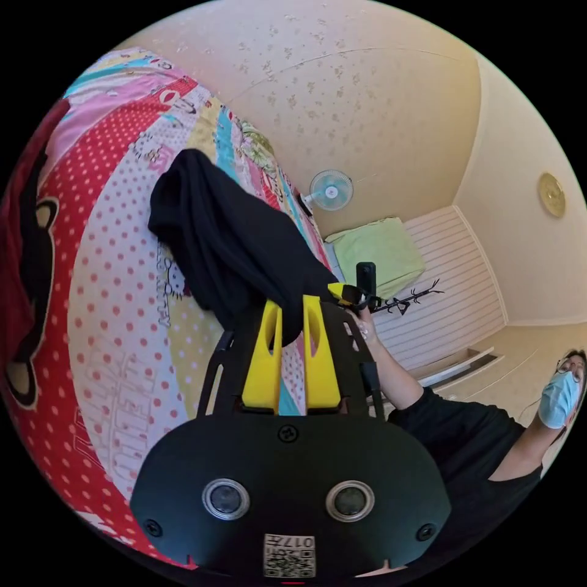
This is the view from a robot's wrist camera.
The surface at column 293, row 202 sits 39.7 in from the camera.
The range from the camera to the surface at column 321, row 391 is 2.5 in.
Comparing how far the surface at column 295, row 194 and the surface at column 194, row 392 are from the camera, the farther is the surface at column 295, row 194.
The distance of the surface at column 305, row 217 from the surface at column 293, row 202 is about 6.4 in.
From where the picture was taken, the surface at column 305, row 217 is about 44.8 in away.
The surface at column 353, row 184 sits 52.8 in from the camera.
